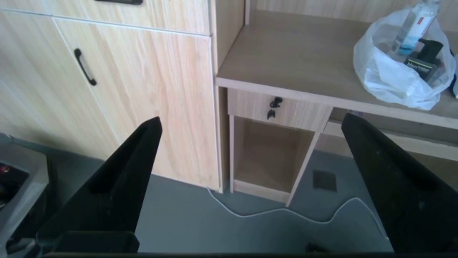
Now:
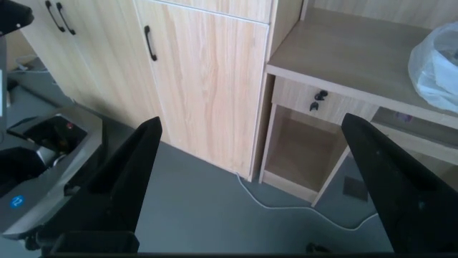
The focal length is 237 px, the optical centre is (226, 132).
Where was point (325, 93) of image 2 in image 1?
[280, 99]
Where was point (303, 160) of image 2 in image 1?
[271, 162]
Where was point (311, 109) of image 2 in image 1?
[269, 117]
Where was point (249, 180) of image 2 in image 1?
[220, 191]
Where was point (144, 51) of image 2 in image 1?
[79, 75]
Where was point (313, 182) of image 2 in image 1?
[284, 182]
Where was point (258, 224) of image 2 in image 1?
[236, 236]
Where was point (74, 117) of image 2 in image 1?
[9, 157]
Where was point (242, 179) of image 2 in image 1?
[213, 192]
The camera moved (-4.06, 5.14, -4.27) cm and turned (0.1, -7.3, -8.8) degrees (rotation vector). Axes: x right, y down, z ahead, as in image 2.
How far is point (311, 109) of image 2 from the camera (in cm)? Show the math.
Same point in image 1: (269, 117)
Lens distortion: small
Corrected for the turn = (269, 117) rotated by (-0.1, 7.3, 8.8) degrees = (303, 126)
Shift in y = 126 - 109 = 17 px
Pixels from centre = 126 - 132 = -6 px
Depth = (focal length * move down - pixels from centre * move ahead) / shift = (237 * 5.14 - (-6) * (-4.27)) / 17 = (1218.18 - 25.62) / 17 = 1192.56 / 17 = 70.2 cm
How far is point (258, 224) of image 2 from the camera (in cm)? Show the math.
Same point in image 1: (236, 236)
Lens distortion: small
Corrected for the turn = (236, 236) rotated by (-0.1, 7.3, 8.8) degrees = (250, 240)
Shift in y = 240 - 224 = 16 px
Pixels from centre = 240 - 132 = 108 px
Depth = (focal length * move down - pixels from centre * move ahead) / shift = (237 * 5.14 - 108 * (-4.27)) / 16 = (1218.18 - (-461.16)) / 16 = 1679.34 / 16 = 105.0 cm
